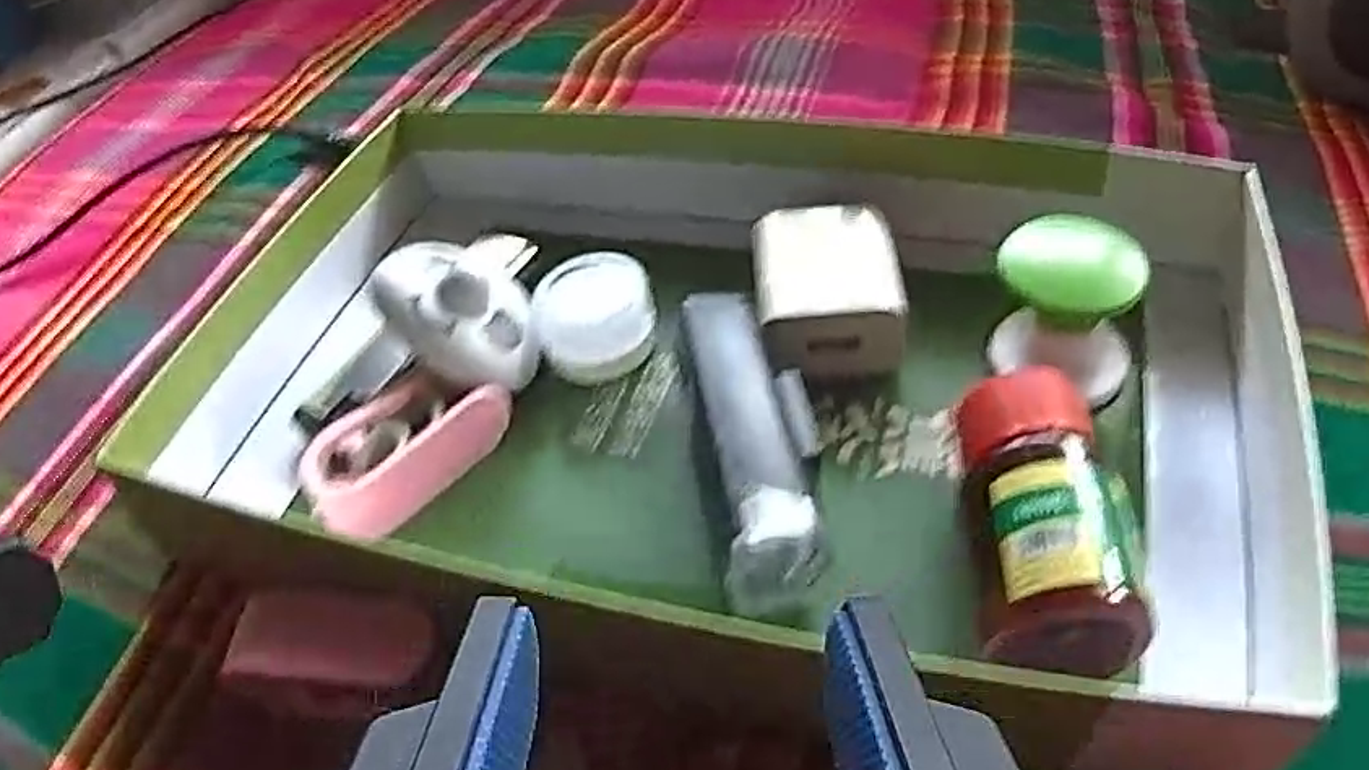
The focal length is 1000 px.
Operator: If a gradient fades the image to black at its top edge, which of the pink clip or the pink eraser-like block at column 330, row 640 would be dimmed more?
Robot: the pink clip
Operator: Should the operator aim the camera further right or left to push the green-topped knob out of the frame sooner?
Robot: left
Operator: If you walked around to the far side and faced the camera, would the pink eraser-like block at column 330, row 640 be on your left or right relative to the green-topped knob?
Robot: right
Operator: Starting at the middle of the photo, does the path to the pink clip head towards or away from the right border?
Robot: away from
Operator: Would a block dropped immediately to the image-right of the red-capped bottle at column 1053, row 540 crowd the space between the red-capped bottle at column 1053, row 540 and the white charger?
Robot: no
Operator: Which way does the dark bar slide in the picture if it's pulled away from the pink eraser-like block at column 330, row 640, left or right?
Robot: right
